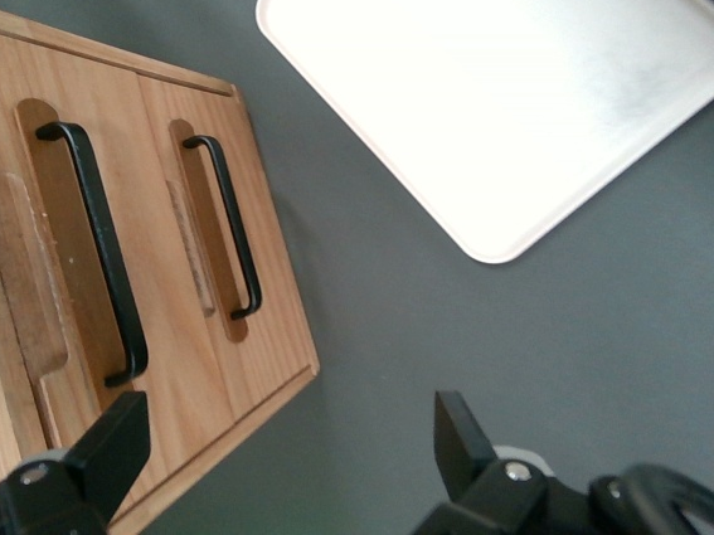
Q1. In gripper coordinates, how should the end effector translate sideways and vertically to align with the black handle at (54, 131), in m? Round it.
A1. left: 0.15 meters, up: 0.10 meters

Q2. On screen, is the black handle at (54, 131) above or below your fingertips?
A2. above

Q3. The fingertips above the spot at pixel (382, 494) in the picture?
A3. yes

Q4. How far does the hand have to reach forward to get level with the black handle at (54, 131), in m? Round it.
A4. approx. 0.16 meters

